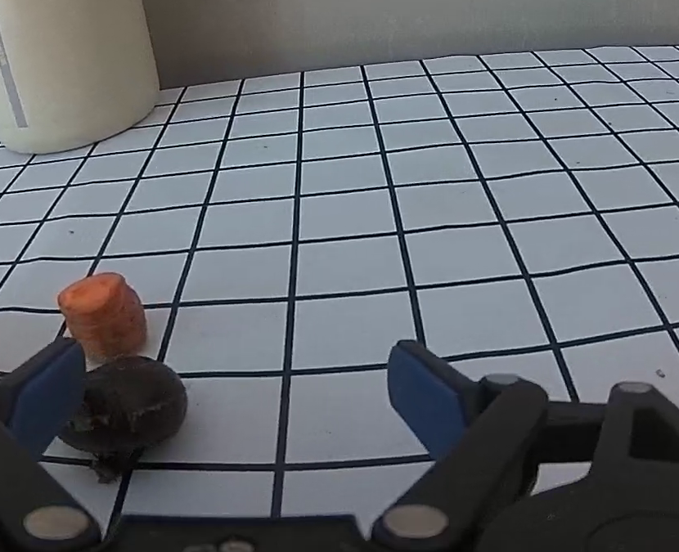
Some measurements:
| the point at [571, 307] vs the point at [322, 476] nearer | point at [322, 476] |
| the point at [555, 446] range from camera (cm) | 8.8 |
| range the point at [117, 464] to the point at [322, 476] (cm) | 6.4 |
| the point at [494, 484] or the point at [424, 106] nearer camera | point at [494, 484] |
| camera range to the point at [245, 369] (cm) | 21.0 |
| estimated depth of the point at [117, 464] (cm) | 17.7 |
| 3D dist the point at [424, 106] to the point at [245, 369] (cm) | 23.9 |
